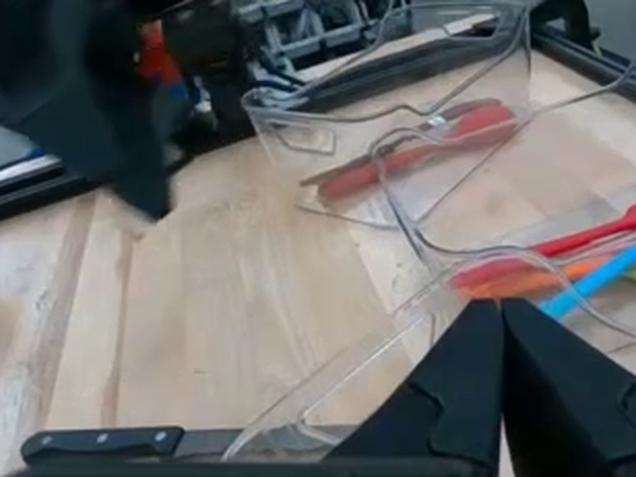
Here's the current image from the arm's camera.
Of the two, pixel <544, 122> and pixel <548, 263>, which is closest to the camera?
pixel <548, 263>
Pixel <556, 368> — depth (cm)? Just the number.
7.4
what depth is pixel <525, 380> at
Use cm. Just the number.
7.9
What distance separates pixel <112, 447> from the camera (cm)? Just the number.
42.3
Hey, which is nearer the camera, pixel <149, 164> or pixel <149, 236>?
pixel <149, 164>
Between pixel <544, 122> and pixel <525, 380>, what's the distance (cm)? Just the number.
58.2
